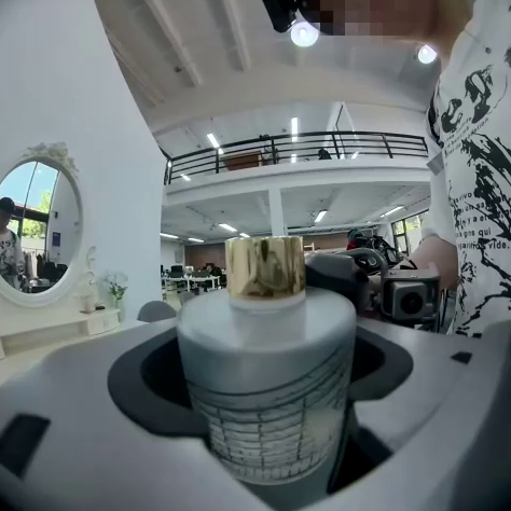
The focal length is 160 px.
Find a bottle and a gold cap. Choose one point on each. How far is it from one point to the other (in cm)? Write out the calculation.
Bottle: at (267, 348), depth ≈ 5.1 cm
Gold cap: at (264, 270), depth ≈ 6.9 cm
Offset across the image ≈ 2.6 cm
Depth offset = 6.9 - 5.1 = 1.8 cm
Distance = sqrt(offset across the image^2 + depth offset^2) = sqrt(2.6^2 + 1.8^2) = 3.2 cm
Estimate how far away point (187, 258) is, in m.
6.423
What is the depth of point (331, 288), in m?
0.104
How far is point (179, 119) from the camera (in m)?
3.580
